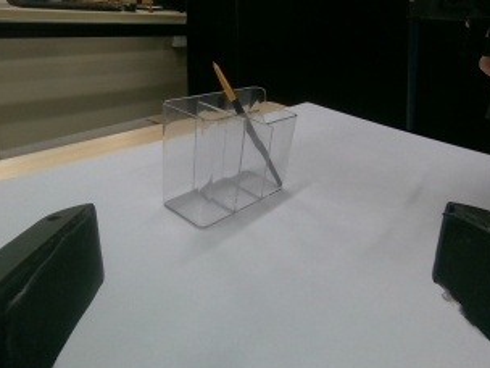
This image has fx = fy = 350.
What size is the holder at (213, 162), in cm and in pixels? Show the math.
Real span ~ 11.6 cm
Edges: (229, 97), (229, 215)
Span in the image = 215 - 97 = 118 px
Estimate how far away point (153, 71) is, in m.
1.828
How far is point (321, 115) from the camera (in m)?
0.656
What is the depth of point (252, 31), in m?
1.502
